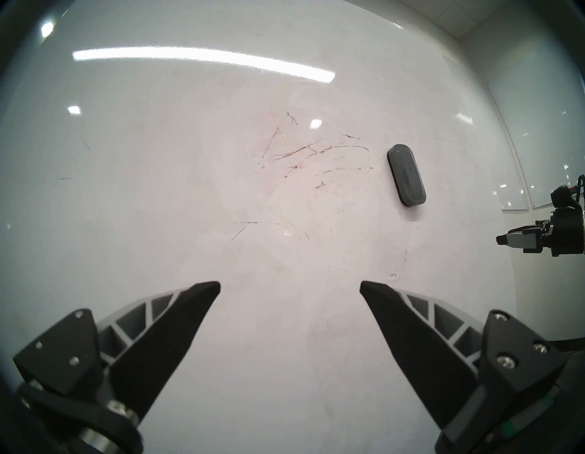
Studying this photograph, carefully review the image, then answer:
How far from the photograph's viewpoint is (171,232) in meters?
0.265

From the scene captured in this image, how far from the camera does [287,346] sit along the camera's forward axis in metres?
0.287

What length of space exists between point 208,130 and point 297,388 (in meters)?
0.382

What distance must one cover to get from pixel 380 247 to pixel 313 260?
134mm

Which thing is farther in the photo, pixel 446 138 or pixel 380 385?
pixel 446 138

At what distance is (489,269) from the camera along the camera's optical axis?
1.634 feet

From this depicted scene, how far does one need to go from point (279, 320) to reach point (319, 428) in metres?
0.173

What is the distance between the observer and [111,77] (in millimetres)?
266

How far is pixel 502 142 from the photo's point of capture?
56.89 inches

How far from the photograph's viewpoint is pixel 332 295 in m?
0.327

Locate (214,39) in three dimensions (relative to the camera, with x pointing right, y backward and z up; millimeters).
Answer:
(-135, -345, 330)

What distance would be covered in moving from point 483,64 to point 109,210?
8.665ft

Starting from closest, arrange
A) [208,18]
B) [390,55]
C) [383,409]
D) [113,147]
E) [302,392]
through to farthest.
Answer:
[113,147], [302,392], [383,409], [208,18], [390,55]

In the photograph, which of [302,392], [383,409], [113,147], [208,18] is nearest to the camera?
[113,147]

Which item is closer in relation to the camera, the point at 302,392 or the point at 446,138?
the point at 302,392

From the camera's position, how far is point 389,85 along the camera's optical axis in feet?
1.634

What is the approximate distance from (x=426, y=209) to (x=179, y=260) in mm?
467

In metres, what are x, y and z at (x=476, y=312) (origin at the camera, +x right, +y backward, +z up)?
(0.430, -0.446, -0.202)

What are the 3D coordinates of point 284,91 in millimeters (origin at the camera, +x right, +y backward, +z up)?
(-11, -375, 235)

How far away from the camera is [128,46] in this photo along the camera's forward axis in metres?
0.283

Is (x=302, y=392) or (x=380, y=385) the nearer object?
(x=302, y=392)

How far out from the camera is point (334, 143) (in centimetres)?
39.2

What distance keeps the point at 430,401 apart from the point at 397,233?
14.75 inches
